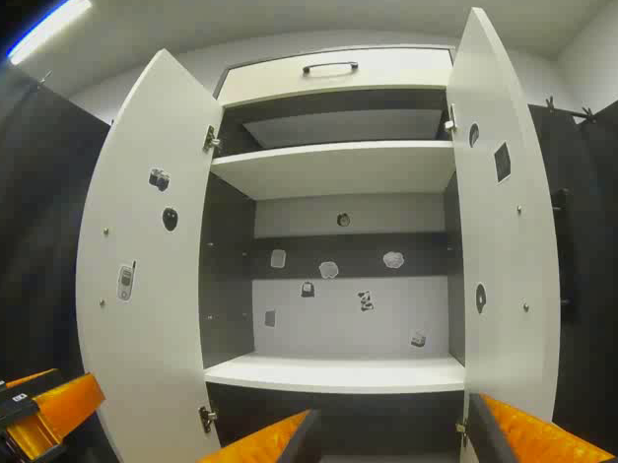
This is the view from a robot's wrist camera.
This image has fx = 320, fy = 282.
Assess if point (484, 129) is at a larger distance from the camera than the cabinet seen at (335, 373). Answer: No
Find out if point (243, 74) is farther than 300mm from the camera Answer: Yes
How far away does point (356, 282) sit from the point where this was shot? Answer: 759mm
So how far away from us is point (322, 284) in this picture? Answer: 777mm
Point (159, 243) is how far from the camera? Answer: 473mm
Between the cabinet seen at (335, 373) and point (243, 74), how far is it? Answer: 767mm
What's the camera's distance to point (273, 452)? Answer: 94mm
